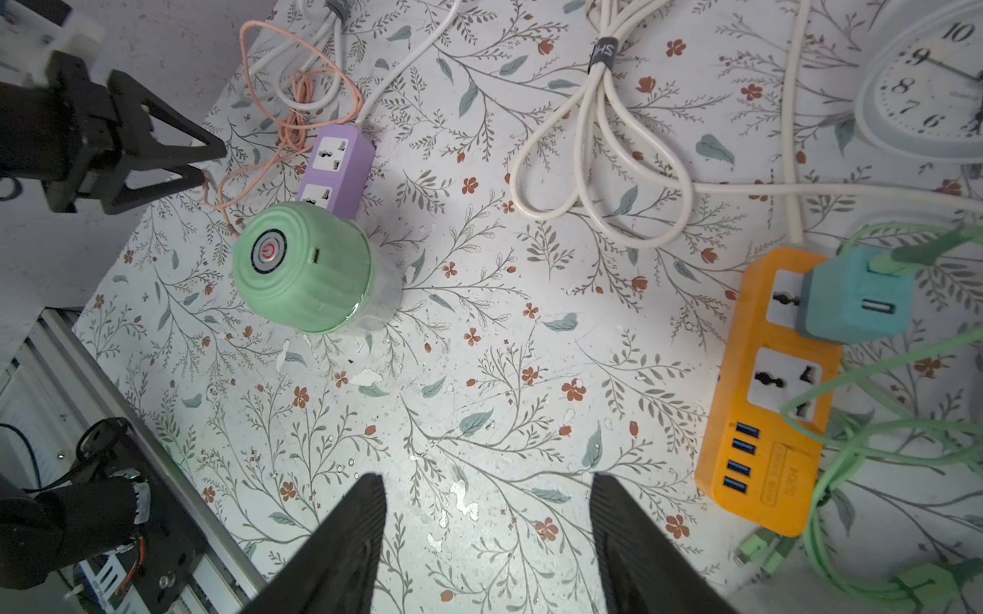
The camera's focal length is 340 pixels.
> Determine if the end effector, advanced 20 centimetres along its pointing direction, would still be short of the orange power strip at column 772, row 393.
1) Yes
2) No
2
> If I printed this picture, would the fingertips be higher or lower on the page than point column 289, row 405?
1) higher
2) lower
2
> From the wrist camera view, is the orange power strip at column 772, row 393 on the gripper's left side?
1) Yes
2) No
2
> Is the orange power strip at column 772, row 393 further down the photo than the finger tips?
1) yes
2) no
2
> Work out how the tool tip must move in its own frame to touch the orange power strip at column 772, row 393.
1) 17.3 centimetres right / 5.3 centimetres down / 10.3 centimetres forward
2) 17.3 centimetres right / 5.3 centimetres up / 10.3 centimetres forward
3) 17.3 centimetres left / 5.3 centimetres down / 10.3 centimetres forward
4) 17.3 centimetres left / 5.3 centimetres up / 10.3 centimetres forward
1
